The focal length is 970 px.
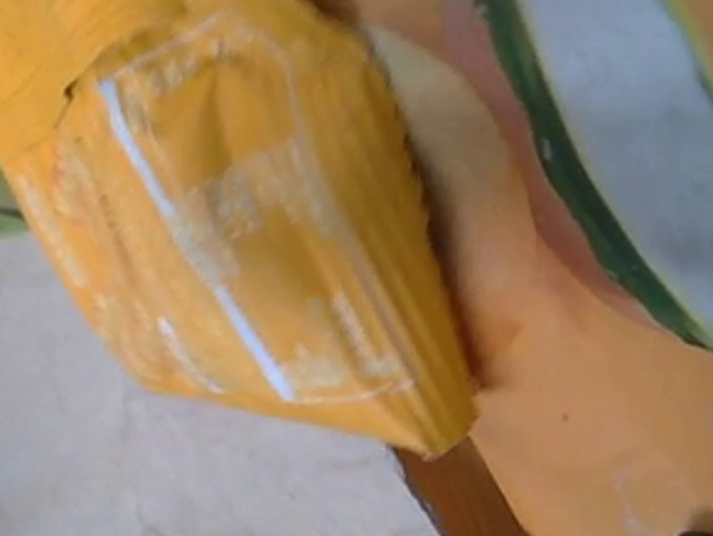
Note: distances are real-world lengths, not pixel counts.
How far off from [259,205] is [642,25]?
48mm

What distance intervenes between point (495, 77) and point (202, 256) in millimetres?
43

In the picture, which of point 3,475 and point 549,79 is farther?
point 3,475

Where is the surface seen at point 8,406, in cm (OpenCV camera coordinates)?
(-12.5, 5.0, 34.2)

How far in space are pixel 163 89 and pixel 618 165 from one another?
55mm

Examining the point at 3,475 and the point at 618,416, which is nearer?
the point at 618,416

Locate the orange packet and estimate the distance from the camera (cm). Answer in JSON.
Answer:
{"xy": [252, 210], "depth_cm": 11.9}

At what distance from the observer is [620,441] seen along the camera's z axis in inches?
4.62

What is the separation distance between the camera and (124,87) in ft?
0.40

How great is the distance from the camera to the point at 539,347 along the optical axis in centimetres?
12.1

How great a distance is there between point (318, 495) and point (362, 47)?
0.353ft

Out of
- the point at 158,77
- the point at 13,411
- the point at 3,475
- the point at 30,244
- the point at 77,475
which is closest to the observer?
the point at 158,77

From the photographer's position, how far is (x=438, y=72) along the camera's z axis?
116 millimetres

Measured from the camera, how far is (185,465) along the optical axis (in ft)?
0.79

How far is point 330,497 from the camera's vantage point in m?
0.19

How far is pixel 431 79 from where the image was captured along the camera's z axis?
11.7cm

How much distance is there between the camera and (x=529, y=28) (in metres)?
0.11

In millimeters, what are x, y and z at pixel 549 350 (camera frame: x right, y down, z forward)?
(23, 10, 120)
